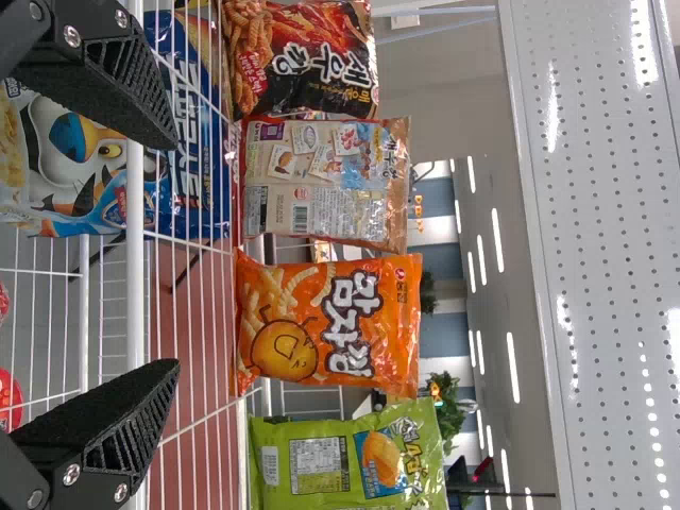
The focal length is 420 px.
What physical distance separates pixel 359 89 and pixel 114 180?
0.31 meters

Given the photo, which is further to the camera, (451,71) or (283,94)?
(451,71)

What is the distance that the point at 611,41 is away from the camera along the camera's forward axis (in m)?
0.51

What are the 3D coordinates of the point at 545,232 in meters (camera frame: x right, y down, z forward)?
(0.237, -0.024, 0.492)

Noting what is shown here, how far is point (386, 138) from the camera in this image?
502 mm

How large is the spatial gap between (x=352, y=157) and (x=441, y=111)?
4.832ft

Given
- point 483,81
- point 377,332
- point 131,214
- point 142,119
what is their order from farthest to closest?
point 483,81, point 377,332, point 131,214, point 142,119

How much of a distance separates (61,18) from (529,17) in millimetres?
582

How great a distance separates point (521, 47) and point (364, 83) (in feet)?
0.66

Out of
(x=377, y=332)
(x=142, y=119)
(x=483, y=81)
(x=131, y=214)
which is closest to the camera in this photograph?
(x=142, y=119)

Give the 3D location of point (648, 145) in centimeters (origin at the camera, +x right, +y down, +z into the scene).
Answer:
(35.5, -12.6, 48.4)

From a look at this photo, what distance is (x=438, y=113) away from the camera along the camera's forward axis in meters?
1.83

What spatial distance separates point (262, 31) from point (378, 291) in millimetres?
333

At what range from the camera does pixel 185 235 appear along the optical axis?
49.8 cm

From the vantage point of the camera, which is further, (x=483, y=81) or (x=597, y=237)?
(x=483, y=81)

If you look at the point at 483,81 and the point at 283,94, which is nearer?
the point at 283,94

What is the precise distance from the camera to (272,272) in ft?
1.56

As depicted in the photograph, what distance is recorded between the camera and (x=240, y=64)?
0.49 m

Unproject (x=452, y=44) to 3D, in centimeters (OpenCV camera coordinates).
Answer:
(42.6, -83.0, 165.2)

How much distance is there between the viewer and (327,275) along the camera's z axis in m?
0.48

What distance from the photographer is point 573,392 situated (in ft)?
1.54

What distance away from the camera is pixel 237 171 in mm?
546

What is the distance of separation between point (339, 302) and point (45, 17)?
40.0 centimetres
